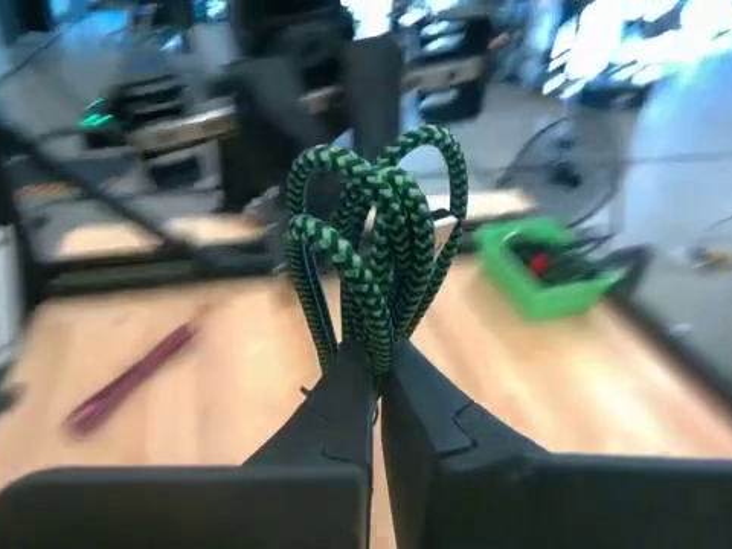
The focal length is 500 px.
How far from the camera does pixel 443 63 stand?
256mm

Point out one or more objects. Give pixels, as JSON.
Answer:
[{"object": "green braided cable", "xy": [374, 214]}]

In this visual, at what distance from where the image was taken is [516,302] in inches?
25.22

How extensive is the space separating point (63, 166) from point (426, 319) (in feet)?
1.48

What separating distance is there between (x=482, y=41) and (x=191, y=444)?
0.40m

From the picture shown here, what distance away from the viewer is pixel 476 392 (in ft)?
1.73

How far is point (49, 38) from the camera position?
156.21 inches

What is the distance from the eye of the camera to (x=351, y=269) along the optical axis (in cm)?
9.5

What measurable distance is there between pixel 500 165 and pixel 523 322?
279.3cm

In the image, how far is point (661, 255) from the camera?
7.933 feet

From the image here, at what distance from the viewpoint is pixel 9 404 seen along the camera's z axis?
0.46 meters

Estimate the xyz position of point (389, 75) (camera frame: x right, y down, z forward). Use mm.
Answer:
(10, -92, 230)

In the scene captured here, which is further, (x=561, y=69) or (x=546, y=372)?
(x=561, y=69)

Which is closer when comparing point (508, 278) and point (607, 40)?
point (508, 278)

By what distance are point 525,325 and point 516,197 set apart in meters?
0.36

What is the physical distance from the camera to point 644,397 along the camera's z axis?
539 millimetres

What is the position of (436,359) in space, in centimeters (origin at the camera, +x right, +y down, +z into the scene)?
(7.8, 9.5, 56.2)
